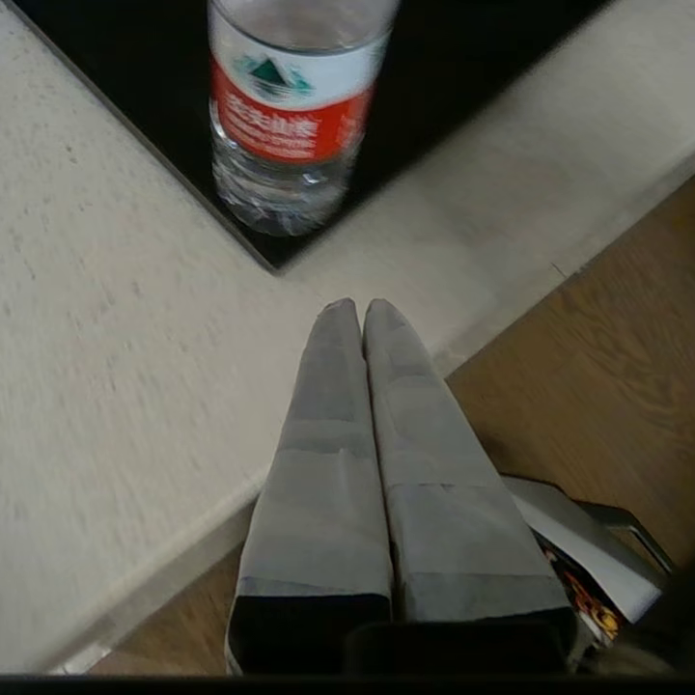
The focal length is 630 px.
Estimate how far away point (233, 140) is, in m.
0.289
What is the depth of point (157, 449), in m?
0.302
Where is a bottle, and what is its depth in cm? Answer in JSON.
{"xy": [298, 49], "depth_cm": 23.3}
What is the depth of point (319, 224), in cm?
34.2
